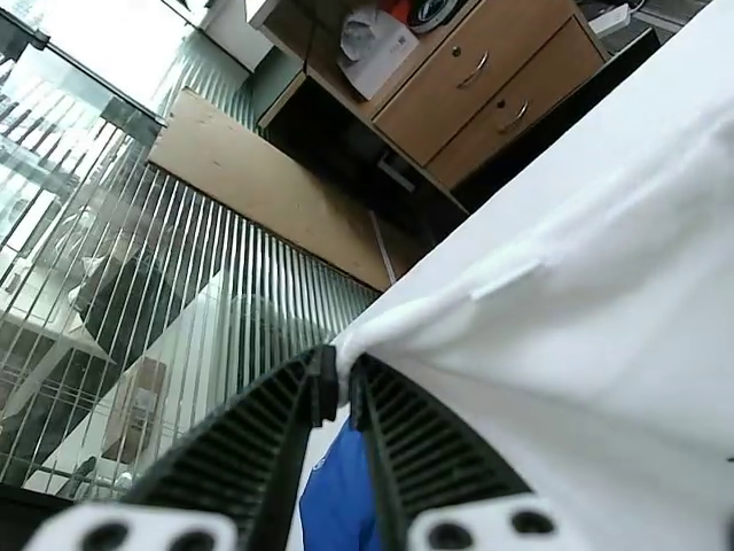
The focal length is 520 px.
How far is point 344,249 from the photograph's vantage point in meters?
1.48

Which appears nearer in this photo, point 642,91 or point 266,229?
point 642,91

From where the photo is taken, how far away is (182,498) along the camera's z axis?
3.12 inches

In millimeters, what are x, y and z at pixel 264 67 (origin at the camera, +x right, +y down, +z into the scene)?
(-398, -809, 2015)

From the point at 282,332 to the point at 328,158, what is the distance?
0.99 m

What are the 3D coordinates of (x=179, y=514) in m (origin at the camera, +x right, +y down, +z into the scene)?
(-0.026, 0.033, 0.073)

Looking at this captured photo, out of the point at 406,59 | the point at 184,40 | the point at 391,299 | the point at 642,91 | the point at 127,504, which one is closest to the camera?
the point at 127,504

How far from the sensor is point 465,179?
4.451 ft

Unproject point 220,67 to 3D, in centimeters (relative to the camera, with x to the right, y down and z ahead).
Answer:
(-54.0, -77.0, 191.9)

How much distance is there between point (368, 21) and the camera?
1.30 metres

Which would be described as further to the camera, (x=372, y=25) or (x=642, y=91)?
(x=372, y=25)

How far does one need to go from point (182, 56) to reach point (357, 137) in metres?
0.64

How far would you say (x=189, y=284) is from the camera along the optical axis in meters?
1.06

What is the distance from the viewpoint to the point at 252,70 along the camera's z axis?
211.7 cm

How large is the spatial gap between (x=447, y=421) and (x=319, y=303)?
1193 mm

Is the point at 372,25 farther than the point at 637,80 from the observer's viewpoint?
Yes

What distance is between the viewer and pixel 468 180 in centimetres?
132.8

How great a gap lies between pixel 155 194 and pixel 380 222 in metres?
0.81

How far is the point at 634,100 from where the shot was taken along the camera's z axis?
51.9 centimetres

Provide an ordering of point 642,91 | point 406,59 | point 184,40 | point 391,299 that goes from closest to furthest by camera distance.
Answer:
point 642,91 → point 391,299 → point 406,59 → point 184,40

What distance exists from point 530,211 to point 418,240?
1.27 meters

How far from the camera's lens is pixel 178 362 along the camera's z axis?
0.92m

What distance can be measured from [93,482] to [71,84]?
976 mm
